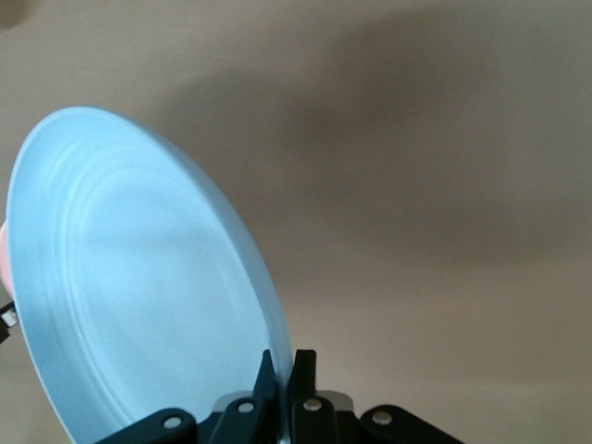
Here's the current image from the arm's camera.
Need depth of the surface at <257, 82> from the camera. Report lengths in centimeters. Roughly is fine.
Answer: 33
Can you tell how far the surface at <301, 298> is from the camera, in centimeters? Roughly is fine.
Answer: 43
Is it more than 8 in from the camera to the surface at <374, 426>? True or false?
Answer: false
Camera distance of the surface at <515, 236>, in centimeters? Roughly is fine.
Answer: 32
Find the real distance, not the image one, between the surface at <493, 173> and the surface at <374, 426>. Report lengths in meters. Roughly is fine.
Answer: 0.25
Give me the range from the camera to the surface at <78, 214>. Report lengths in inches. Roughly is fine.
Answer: 8
